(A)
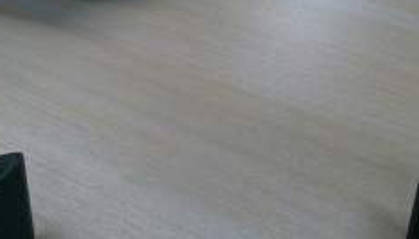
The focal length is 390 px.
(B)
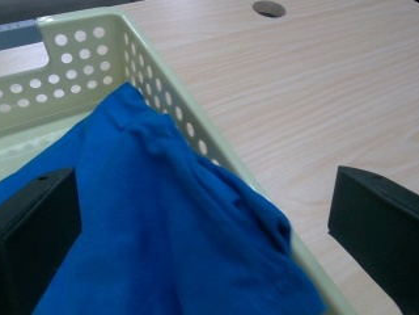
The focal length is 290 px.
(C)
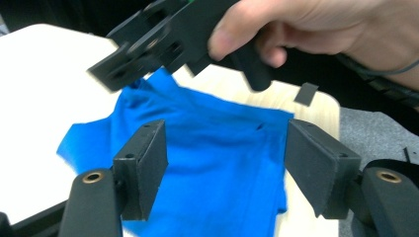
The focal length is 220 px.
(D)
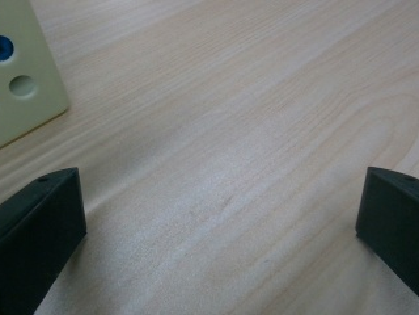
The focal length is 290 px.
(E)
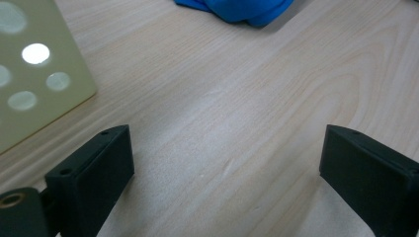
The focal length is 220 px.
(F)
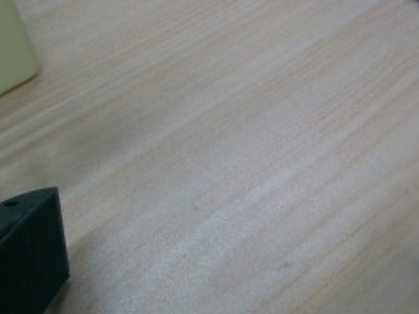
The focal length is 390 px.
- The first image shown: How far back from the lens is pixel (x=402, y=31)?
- 0.148 m
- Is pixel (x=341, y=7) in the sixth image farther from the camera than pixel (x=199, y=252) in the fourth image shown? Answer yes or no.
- yes
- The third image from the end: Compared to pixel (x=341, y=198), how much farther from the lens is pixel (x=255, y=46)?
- 0.049 m
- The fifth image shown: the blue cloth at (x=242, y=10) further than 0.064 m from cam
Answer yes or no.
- yes
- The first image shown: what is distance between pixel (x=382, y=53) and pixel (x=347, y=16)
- 0.021 m
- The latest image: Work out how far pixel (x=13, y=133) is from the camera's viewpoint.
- 0.120 m
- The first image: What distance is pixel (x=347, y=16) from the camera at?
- 0.151 m
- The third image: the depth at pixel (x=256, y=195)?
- 0.194 m
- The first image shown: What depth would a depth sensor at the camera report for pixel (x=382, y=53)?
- 0.140 m
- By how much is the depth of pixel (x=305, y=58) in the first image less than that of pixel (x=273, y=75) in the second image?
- 0.195 m
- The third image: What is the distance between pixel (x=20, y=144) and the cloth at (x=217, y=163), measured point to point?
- 0.214 m
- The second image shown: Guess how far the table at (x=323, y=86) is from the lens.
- 0.333 m
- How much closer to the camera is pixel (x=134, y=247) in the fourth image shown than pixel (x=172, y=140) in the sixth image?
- 0.027 m
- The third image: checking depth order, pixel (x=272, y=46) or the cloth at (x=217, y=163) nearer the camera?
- pixel (x=272, y=46)
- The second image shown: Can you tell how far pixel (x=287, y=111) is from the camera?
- 0.300 m
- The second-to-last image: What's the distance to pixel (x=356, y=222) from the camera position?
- 0.094 m
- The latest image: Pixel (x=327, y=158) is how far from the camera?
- 0.114 m
